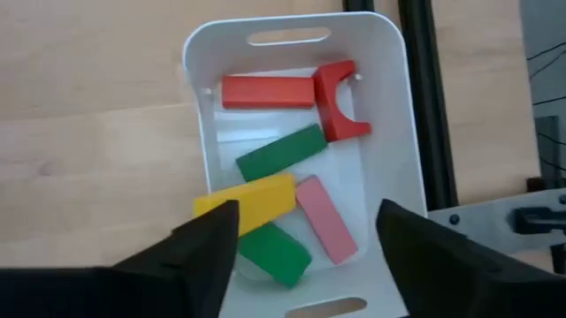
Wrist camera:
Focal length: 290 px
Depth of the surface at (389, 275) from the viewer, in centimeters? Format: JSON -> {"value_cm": 23.0}
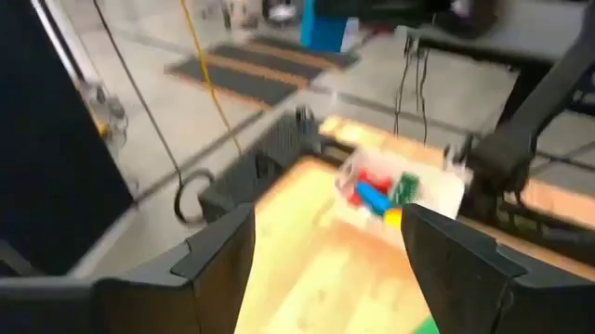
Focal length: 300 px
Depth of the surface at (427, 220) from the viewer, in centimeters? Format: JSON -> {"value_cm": 8.9}
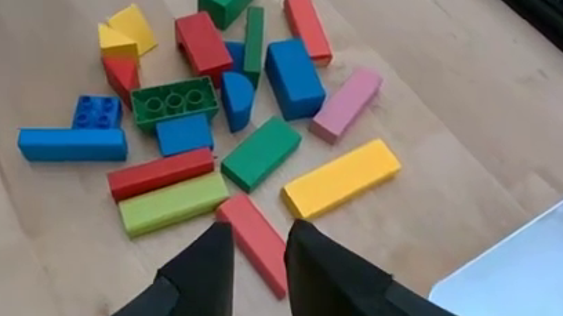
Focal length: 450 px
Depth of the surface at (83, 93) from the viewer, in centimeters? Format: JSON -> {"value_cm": 35.4}
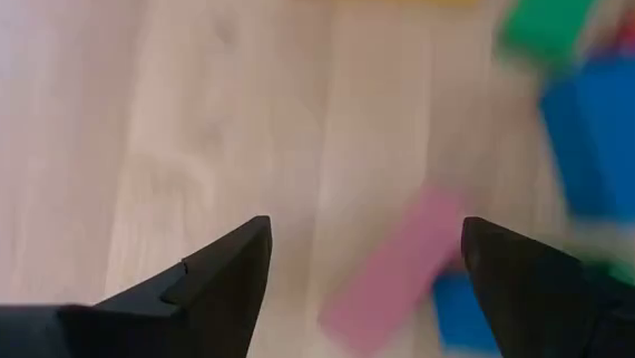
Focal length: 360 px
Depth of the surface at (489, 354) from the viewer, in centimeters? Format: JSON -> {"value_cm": 14.4}
